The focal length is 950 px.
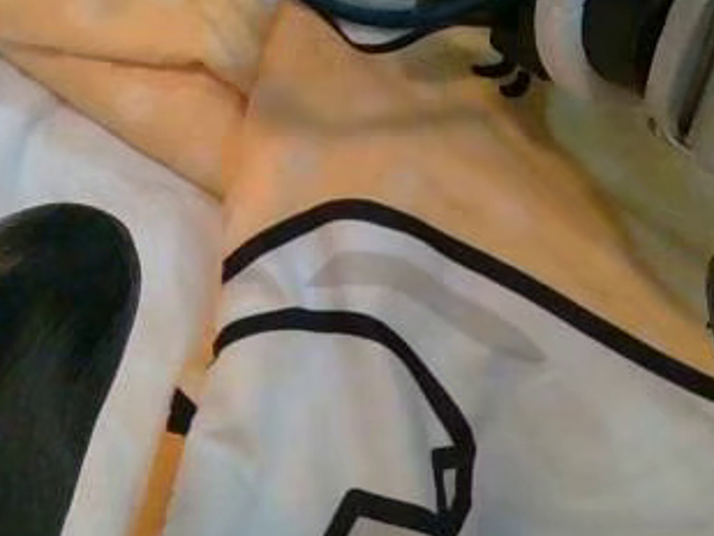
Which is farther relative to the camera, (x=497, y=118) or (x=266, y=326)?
(x=497, y=118)

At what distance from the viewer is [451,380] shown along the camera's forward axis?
10.20 inches

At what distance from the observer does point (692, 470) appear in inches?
10.64

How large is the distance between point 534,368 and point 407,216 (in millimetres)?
55

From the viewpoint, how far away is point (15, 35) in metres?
0.28

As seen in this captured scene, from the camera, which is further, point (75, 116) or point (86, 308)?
point (75, 116)

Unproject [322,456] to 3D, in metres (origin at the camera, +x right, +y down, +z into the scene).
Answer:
(-0.009, 0.047, 0.241)

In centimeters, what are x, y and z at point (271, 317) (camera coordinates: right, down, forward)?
(-2.3, 1.3, 25.1)

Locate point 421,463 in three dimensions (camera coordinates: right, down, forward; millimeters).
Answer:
(17, 50, 250)

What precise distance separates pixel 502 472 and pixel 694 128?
0.10 m

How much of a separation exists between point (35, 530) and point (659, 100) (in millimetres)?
190

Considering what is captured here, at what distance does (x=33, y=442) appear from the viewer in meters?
0.08

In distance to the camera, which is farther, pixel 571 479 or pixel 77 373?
pixel 571 479

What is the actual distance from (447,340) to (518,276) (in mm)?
28

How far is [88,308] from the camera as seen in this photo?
0.09 meters

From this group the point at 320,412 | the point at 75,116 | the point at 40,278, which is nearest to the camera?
the point at 40,278

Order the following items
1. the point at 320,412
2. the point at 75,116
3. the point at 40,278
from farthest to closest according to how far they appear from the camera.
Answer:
the point at 75,116
the point at 320,412
the point at 40,278

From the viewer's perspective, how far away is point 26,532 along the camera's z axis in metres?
0.08

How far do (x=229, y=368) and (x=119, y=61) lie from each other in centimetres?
10.5

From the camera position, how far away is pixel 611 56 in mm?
244

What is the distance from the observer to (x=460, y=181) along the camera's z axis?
27.5cm

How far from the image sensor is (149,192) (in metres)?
0.28

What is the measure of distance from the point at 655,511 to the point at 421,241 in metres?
0.10
